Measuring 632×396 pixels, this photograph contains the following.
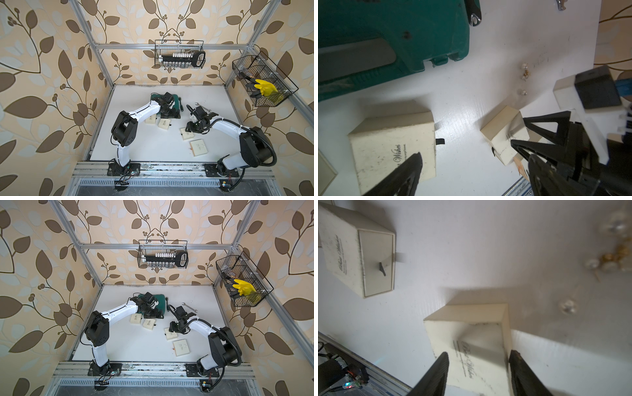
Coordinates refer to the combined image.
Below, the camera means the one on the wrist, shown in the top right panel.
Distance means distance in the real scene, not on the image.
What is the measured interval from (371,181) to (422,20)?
0.524 feet

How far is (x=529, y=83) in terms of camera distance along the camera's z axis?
0.866ft

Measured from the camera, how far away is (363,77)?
97 millimetres

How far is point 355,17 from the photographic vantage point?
80 mm

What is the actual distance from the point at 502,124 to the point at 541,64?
17.9cm

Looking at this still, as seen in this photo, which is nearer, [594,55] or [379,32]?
[379,32]

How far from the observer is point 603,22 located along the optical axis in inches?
15.12

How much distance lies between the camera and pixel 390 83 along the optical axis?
0.453ft

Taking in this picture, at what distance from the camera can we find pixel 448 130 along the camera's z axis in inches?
7.38

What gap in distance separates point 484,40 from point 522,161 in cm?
25.7

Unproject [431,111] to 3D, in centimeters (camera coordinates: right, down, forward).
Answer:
(-6.4, 2.1, 16.5)

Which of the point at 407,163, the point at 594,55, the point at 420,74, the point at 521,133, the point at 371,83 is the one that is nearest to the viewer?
the point at 407,163

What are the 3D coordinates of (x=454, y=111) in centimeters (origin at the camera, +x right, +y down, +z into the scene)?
(-3.2, 2.3, 18.6)

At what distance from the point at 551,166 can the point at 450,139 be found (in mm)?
159

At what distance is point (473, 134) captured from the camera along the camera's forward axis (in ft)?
0.704

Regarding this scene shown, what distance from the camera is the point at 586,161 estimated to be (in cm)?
13.7

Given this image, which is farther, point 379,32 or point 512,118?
point 512,118
